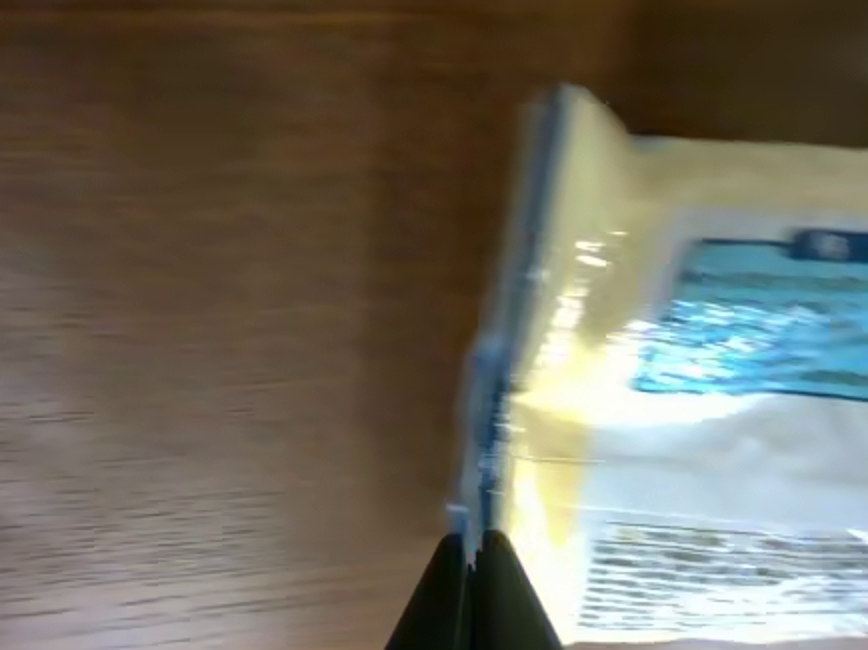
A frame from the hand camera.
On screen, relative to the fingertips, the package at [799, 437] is higher.
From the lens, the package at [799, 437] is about 0.124 meters away.
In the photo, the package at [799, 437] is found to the right of the gripper.
